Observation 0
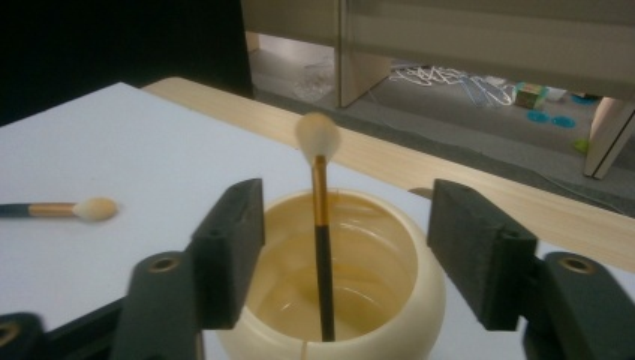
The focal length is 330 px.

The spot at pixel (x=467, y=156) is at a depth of 59 inches.
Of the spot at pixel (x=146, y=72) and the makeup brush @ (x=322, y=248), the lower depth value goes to the makeup brush @ (x=322, y=248).
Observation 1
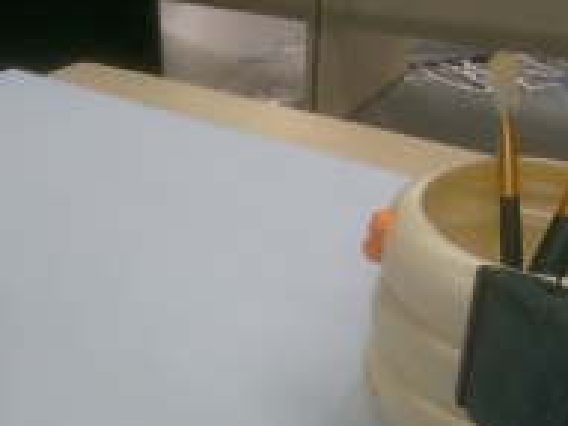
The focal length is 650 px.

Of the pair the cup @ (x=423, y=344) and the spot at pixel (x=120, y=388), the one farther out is the spot at pixel (x=120, y=388).
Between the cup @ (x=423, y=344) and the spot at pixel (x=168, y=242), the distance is 8 inches.
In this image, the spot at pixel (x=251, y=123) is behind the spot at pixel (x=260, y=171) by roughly 4 inches.
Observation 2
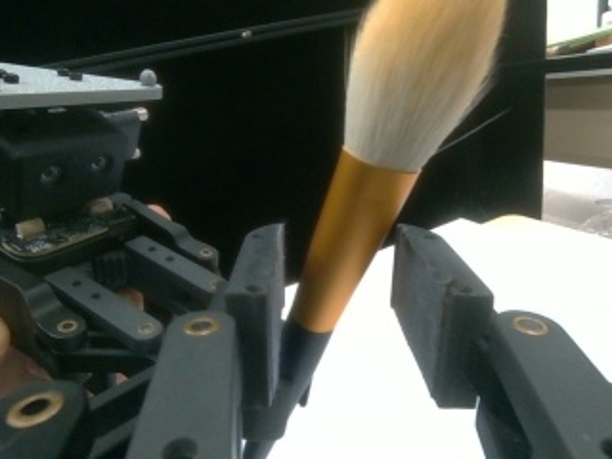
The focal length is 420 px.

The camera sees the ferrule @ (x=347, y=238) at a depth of 4 inches.
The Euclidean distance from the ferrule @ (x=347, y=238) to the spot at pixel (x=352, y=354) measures 13 inches.
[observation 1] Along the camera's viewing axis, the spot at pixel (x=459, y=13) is 66 inches out.
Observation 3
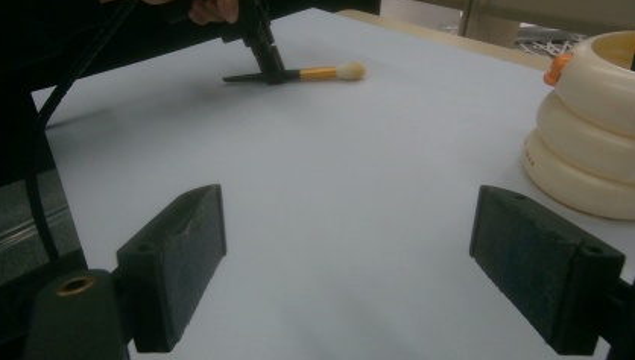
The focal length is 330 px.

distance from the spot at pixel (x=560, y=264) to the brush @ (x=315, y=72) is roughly 15 inches
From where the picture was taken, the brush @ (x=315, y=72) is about 16 inches away.
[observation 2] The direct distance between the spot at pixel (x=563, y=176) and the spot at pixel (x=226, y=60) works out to 86 inches.
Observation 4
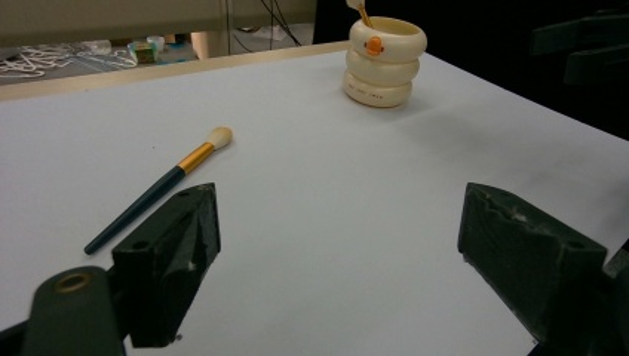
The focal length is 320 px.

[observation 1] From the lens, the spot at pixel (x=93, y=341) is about 13 inches away.
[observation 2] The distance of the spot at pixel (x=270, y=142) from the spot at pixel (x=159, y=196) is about 13 inches.
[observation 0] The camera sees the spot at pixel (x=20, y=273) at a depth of 10 inches.
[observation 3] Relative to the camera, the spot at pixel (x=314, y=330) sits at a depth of 7 inches.
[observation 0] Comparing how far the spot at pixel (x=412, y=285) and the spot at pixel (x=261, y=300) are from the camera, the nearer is the spot at pixel (x=412, y=285).
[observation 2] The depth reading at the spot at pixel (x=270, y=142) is 46 inches.
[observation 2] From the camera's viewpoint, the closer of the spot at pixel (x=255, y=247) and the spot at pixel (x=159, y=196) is the spot at pixel (x=255, y=247).
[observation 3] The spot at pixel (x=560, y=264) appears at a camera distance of 3 inches.
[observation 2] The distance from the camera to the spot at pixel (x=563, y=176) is 96 inches.
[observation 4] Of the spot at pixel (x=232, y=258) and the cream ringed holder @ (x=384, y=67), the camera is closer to the spot at pixel (x=232, y=258).
